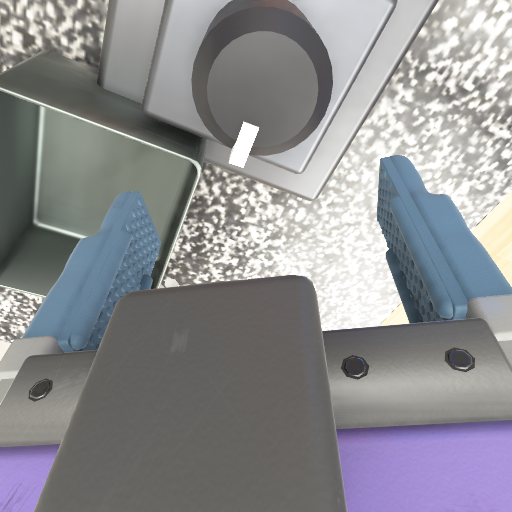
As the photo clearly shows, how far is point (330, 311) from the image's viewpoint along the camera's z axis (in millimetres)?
489

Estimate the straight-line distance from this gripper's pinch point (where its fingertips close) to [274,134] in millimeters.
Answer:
51

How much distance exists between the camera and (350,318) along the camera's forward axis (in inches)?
19.61

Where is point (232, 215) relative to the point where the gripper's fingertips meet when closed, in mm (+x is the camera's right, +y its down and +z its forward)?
(-26, -20, 234)

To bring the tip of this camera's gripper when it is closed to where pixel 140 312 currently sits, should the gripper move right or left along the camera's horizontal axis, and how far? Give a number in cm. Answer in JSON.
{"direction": "left", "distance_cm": 1.9}

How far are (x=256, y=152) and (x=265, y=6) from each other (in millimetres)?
65

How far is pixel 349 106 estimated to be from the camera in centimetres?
28.6

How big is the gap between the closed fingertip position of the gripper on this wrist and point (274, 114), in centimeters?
5.4

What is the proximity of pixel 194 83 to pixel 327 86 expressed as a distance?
0.063 metres

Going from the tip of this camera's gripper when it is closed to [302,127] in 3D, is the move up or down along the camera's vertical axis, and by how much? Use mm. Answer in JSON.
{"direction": "up", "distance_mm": 42}

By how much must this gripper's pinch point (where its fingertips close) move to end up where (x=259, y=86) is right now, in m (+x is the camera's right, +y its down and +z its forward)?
(0.000, -0.057, 0.018)

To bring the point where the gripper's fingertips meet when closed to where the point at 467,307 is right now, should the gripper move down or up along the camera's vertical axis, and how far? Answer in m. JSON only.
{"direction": "down", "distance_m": 0.033}

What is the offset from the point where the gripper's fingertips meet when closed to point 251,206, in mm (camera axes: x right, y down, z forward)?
(-7, -29, 227)

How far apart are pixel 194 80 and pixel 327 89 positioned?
6.3 cm

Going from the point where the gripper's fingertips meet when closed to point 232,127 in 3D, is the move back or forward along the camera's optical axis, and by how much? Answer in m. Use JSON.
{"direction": "forward", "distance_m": 0.030}

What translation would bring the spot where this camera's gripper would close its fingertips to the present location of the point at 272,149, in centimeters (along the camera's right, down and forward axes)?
(0.7, -3.4, 4.0)

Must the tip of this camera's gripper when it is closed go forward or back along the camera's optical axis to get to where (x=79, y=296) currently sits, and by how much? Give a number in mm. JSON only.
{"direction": "back", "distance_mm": 47}

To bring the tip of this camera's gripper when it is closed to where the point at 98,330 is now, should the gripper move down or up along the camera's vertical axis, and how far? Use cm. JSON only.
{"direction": "down", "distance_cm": 4.4}

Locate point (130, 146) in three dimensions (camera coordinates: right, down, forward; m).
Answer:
(-0.112, -0.098, 0.338)

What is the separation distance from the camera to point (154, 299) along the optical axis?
0.187 ft
